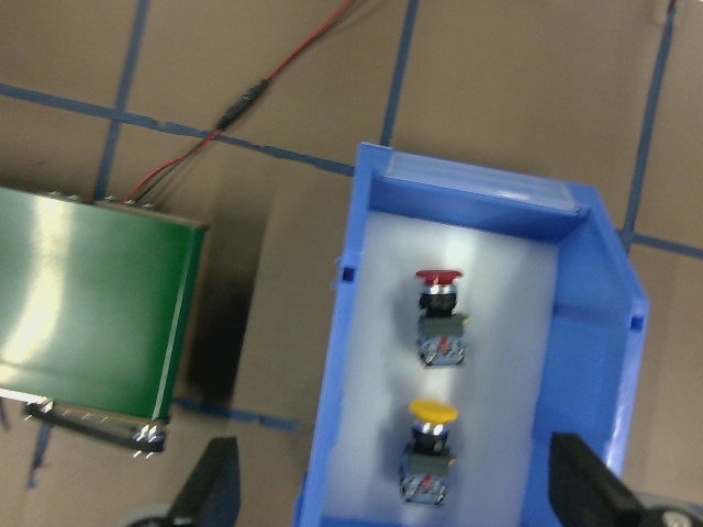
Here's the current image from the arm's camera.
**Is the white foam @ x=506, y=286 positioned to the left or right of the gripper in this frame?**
It's right for the white foam @ x=506, y=286.

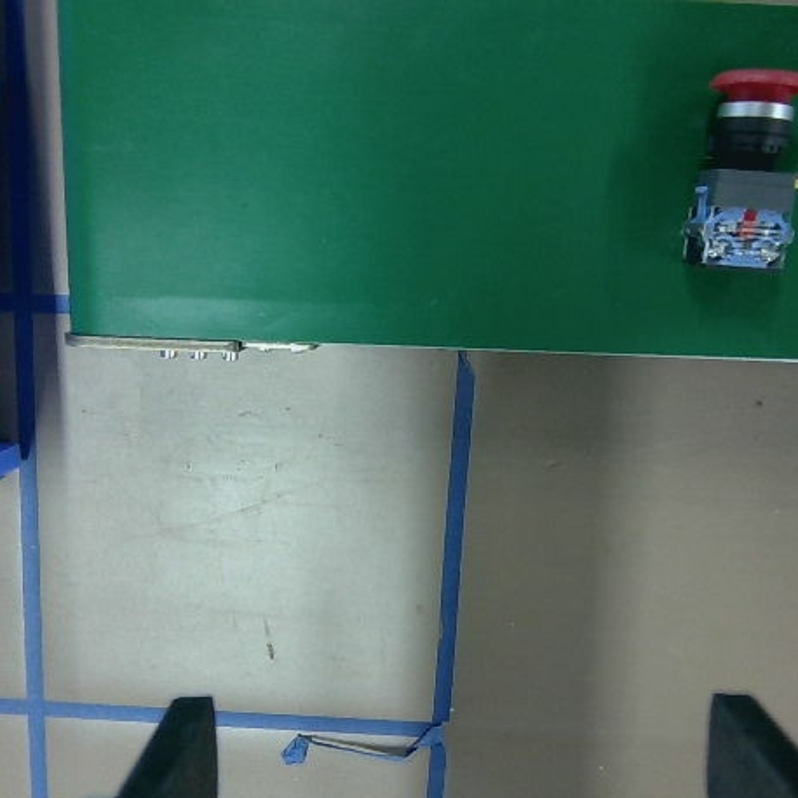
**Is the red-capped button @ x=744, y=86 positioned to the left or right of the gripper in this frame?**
It's right for the red-capped button @ x=744, y=86.

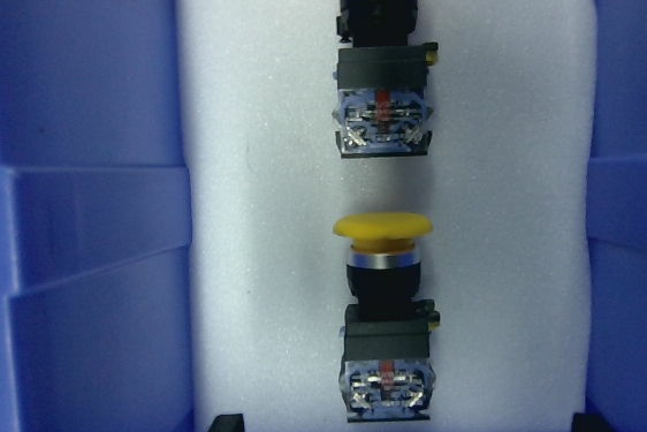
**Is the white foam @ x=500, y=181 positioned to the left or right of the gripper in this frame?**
It's right for the white foam @ x=500, y=181.

